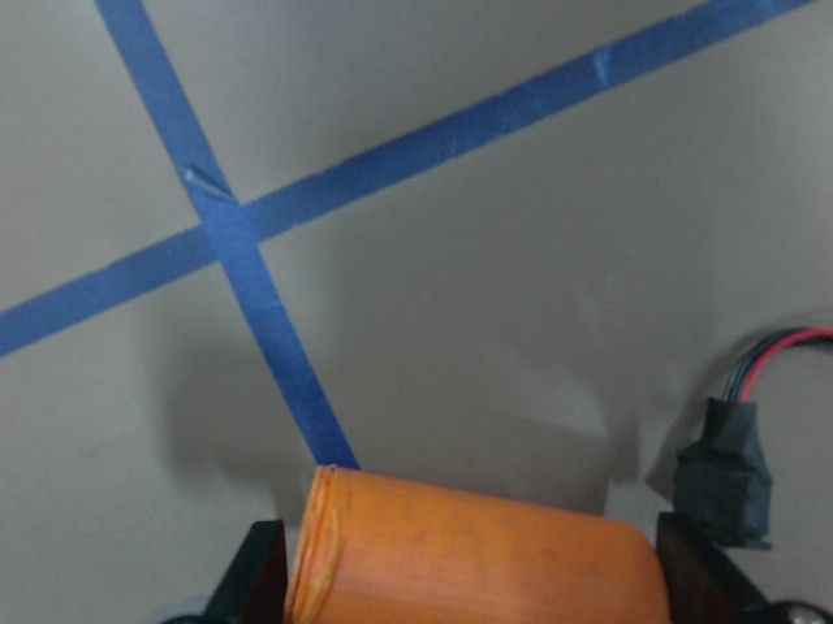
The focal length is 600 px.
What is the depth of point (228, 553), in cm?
16.4
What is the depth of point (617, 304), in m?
0.160
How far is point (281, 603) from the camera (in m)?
0.140
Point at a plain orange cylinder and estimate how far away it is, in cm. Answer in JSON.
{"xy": [397, 551], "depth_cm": 12.1}
